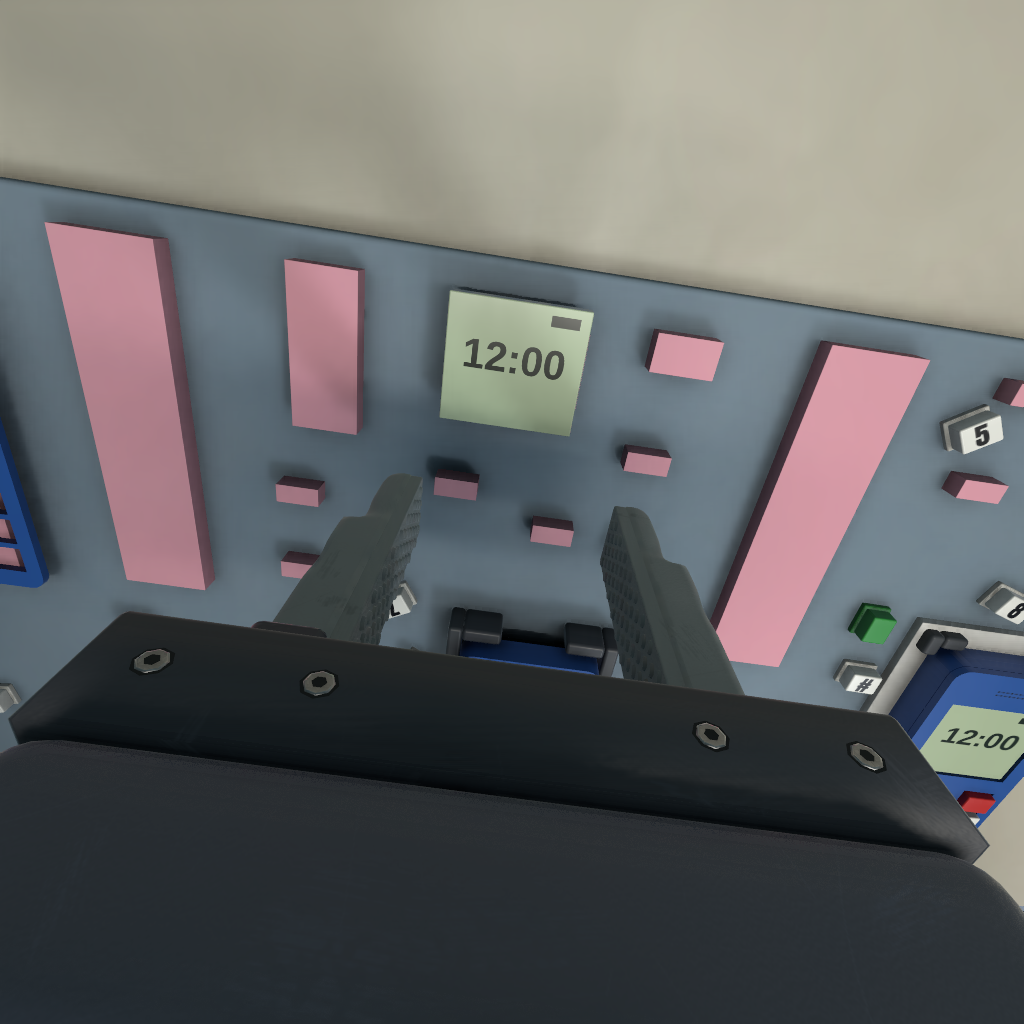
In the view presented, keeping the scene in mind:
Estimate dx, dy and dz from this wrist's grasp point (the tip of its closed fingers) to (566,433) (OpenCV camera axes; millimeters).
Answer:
(17, -29, 18)

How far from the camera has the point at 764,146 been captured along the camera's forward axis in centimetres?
16.0

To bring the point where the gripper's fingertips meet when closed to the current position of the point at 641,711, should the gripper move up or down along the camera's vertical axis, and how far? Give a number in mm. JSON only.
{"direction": "down", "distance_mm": 24}

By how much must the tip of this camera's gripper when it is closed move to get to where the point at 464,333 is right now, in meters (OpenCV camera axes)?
(-0.015, -0.057, 0.004)

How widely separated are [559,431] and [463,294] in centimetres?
5.2

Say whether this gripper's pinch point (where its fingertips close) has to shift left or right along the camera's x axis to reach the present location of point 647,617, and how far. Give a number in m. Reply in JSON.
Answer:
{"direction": "right", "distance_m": 0.028}

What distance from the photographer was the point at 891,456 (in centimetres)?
19.5

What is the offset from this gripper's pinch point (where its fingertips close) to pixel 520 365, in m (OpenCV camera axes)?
(0.002, -0.049, 0.008)

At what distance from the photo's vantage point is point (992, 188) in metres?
0.16

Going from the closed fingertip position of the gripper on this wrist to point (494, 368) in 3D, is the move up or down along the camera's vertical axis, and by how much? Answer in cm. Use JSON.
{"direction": "up", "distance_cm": 4.8}

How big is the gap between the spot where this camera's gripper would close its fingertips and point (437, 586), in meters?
0.08

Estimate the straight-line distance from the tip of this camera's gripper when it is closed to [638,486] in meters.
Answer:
0.06

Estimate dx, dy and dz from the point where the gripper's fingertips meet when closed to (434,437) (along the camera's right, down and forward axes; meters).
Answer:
(-0.029, -0.029, 0.034)

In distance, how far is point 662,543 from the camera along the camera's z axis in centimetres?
21.5

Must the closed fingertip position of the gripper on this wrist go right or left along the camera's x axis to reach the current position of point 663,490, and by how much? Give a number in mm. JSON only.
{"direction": "right", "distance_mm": 56}

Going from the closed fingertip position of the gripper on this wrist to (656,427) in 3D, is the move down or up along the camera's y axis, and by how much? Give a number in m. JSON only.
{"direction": "up", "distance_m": 0.032}

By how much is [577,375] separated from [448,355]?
0.04 metres

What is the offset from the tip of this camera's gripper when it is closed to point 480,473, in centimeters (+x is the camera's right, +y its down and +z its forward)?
(-1.2, -1.7, 4.0)

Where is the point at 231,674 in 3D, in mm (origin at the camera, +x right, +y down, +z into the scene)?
(-35, 20, 68)

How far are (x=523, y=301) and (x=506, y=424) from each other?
0.127 feet
